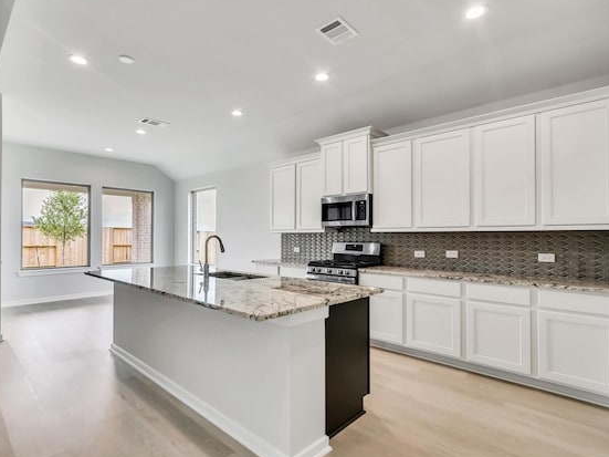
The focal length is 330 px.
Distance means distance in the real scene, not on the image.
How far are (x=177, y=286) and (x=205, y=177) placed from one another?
16.5ft

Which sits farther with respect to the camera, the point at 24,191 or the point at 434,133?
the point at 24,191

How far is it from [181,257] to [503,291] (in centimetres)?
639

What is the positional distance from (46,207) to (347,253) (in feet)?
18.2

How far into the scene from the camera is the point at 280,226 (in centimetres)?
503

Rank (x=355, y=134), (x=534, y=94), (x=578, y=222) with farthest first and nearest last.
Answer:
(x=355, y=134) > (x=534, y=94) > (x=578, y=222)

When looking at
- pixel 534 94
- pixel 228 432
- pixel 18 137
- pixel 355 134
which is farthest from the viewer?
pixel 18 137

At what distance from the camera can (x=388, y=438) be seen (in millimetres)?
2048

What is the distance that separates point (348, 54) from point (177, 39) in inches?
55.0

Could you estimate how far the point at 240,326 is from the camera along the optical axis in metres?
2.01

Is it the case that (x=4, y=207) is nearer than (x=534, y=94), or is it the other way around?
(x=534, y=94)

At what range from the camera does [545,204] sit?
2827 millimetres

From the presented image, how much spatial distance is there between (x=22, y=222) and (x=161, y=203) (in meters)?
2.52

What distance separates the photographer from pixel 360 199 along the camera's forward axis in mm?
3982

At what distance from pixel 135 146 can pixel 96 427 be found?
4.95m

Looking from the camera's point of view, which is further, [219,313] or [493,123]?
[493,123]

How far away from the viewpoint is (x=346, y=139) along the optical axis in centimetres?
409

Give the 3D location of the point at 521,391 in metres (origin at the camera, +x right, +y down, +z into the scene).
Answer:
(1.72, 1.30, 2.72)

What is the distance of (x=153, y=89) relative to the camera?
353cm

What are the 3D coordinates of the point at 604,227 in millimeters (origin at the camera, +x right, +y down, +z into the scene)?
(2239, -8, 2578)

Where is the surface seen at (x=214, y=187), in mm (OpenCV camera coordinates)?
(-1814, -825, 6697)

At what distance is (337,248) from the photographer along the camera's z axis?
15.0 feet

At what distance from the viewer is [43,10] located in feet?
7.56
